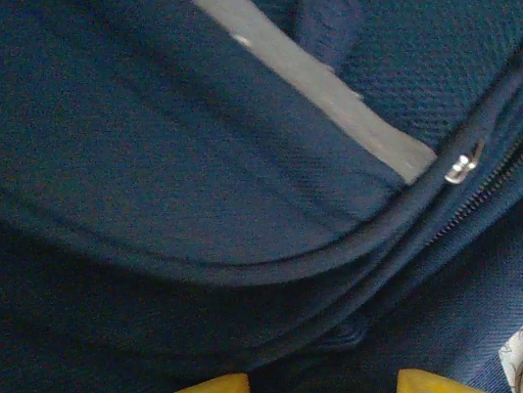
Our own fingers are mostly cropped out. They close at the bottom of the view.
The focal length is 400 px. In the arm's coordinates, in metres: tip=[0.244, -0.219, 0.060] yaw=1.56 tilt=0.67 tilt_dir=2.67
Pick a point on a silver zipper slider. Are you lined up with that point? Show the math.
Silver zipper slider: at (466, 164)
Spot straight below the gripper: (310, 383)
Error right in the image ≈ 0.031 m
Error up in the image ≈ 0.052 m
Image right, in the arm's axes = (cos(yaw), sin(yaw)) = (cos(1.56), sin(1.56)) = (0.011, 1.000)
Image up, in the arm's axes = (-sin(yaw), cos(yaw)) = (-1.000, 0.011)
Move = error right × image right + error up × image up = 0.031 × (0.011, 1.000) + 0.052 × (-1.000, 0.011) = (-0.052, 0.032) m
Target = tip + move = (0.244, -0.219) + (-0.052, 0.032) = (0.192, -0.187) m
Length of the move = √((-0.052)² + 0.032²) = 0.061 m
Lined up (within 0.02 m)? 0.061 ≥ 0.02, so no
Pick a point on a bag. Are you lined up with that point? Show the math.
Bag: at (218, 200)
Spot straight below the gripper: (310, 383)
Error right in the image ≈ -0.025 m
Error up in the image ≈ 0.042 m
Image right, in the arm's axes = (cos(yaw), sin(yaw)) = (cos(1.56), sin(1.56)) = (0.011, 1.000)
Image up, in the arm's axes = (-sin(yaw), cos(yaw)) = (-1.000, 0.011)
Move = error right × image right + error up × image up = -0.025 × (0.011, 1.000) + 0.042 × (-1.000, 0.011) = (-0.042, -0.025) m
Target = tip + move = (0.244, -0.219) + (-0.042, -0.025) = (0.202, -0.244) m
Length of the move = √((-0.042)² + (-0.025)²) = 0.049 m
Lined up (within 0.02 m)? 0.049 ≥ 0.02, so no
